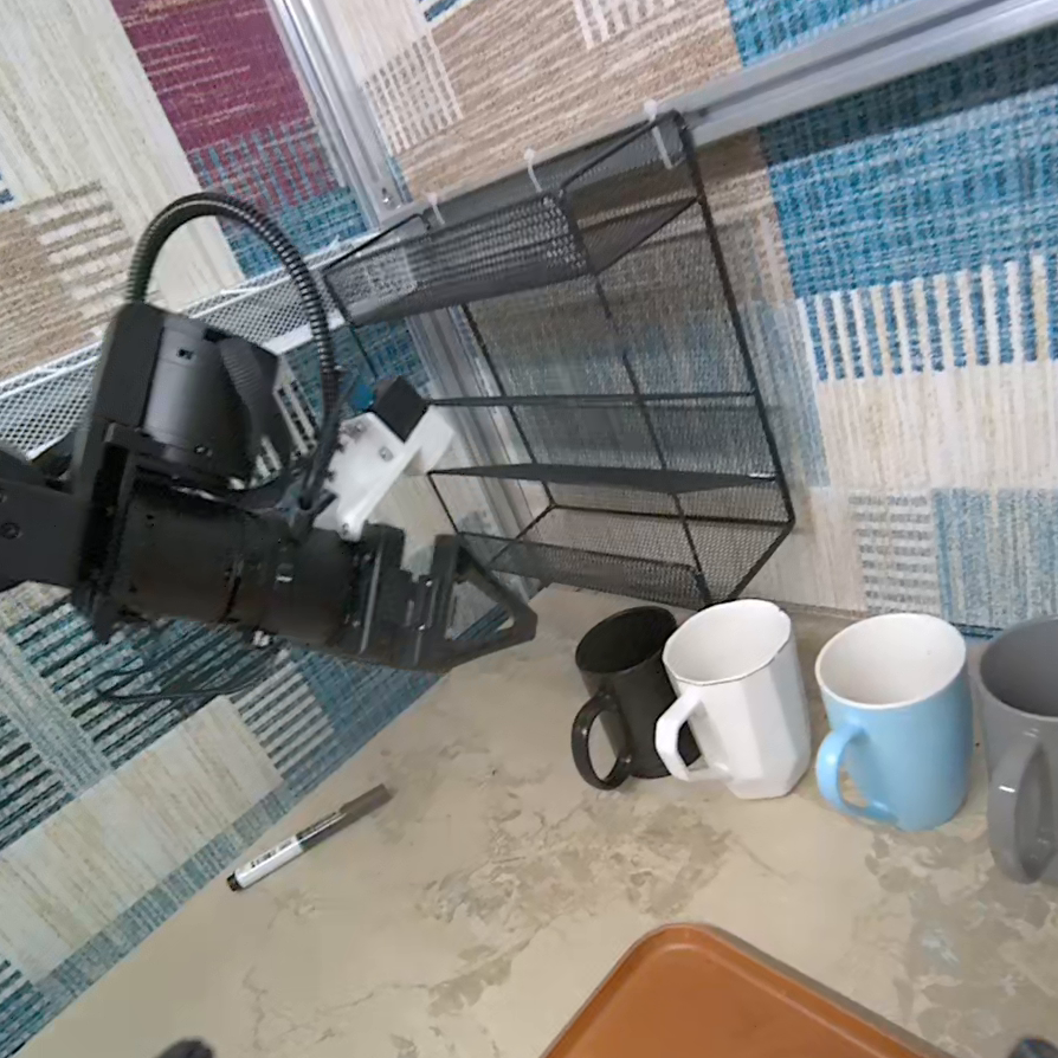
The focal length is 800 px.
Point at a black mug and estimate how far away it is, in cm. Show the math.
Location: (618, 701)
Endpoints: (620, 784), (628, 609)
Apparent size = √((628 - 620)² + (784 - 609)²) = 175 px
True size ≈ 12.7 cm
Distance from the camera = focal length · true size / apparent size = 800 · 12.7 / 175 = 58.1 cm
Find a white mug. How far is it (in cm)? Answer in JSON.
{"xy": [736, 632], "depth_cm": 54.8}
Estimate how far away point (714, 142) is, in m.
0.57
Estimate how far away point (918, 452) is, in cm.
59.7
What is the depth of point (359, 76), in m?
0.74
